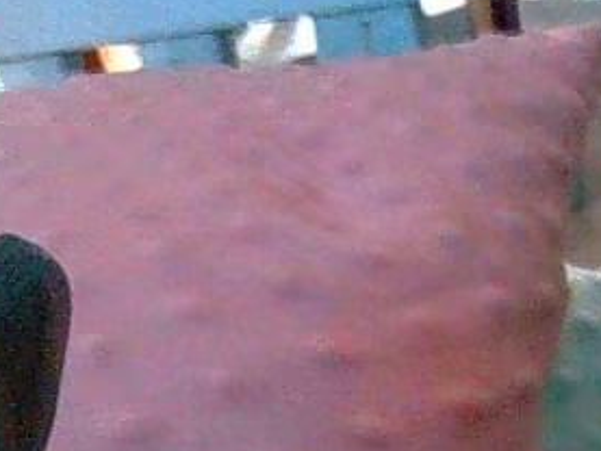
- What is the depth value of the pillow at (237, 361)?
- Around 17.6 cm
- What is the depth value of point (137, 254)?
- Around 21.7 cm
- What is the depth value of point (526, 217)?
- Around 22.6 cm
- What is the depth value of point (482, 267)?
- Around 20.5 cm
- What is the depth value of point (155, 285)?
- Around 20.3 cm
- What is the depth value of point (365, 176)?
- Around 23.9 cm
